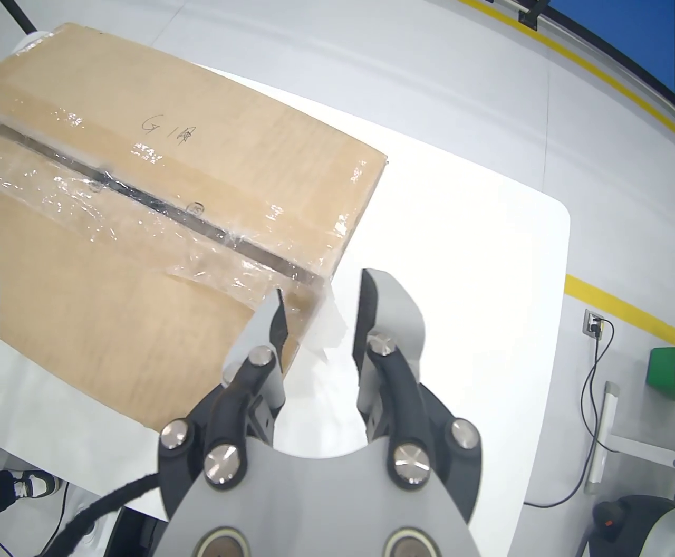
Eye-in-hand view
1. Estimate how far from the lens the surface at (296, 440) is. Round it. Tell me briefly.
12 inches, roughly.
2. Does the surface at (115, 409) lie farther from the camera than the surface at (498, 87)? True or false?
false
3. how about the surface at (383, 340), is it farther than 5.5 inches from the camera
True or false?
false
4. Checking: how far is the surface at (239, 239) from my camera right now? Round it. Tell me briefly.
Depth: 6 inches.
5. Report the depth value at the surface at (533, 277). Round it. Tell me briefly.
The depth is 15 inches.
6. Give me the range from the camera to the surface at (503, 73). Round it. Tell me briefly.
Roughly 53 inches.
